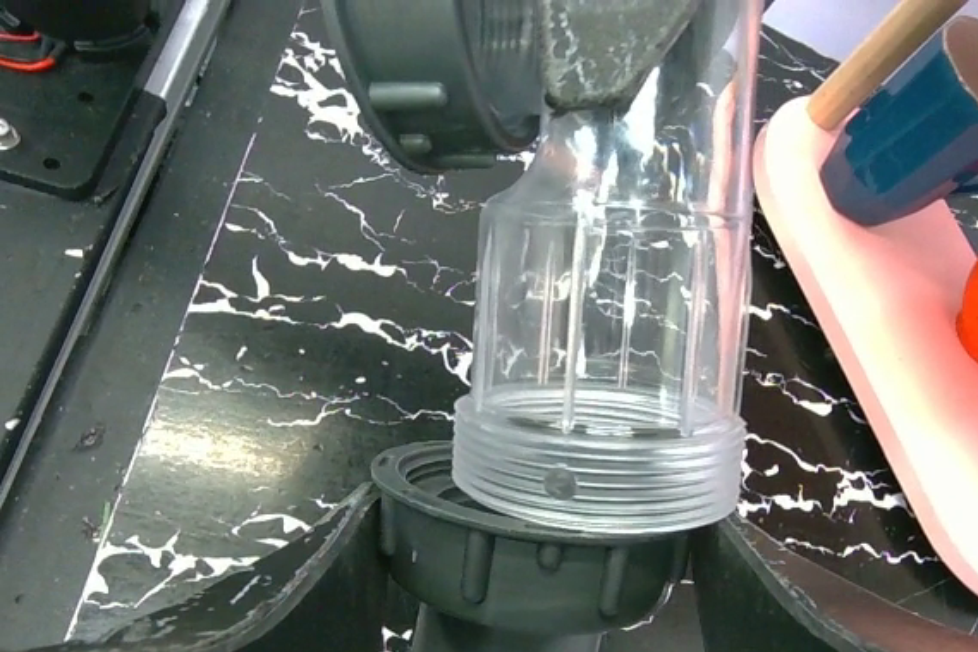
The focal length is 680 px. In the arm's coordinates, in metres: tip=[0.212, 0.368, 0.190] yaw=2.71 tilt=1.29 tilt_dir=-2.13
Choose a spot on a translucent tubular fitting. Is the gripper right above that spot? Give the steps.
Translucent tubular fitting: pixel (597, 422)
Going straight down, the gripper lands at: (548, 508)
Error right in the image ≈ -0.008 m (as if seen from straight overhead; perspective puts the point's pixel right of the landing spot)
Error up in the image ≈ 0.004 m
Image right, in the arm's axes = (cos(yaw), sin(yaw)) = (cos(2.71), sin(2.71)) = (-0.908, 0.418)
Image up, in the arm's axes = (-sin(yaw), cos(yaw)) = (-0.418, -0.908)
Move = error right × image right + error up × image up = -0.008 × (-0.908, 0.418) + 0.004 × (-0.418, -0.908) = (0.006, -0.007) m
New position = tip + move = (0.212, 0.368) + (0.006, -0.007) = (0.218, 0.361) m
Distance to move = √(0.006² + (-0.007)²) = 0.009 m
Lined up (within 0.02 m)? 0.009 < 0.02, so yes
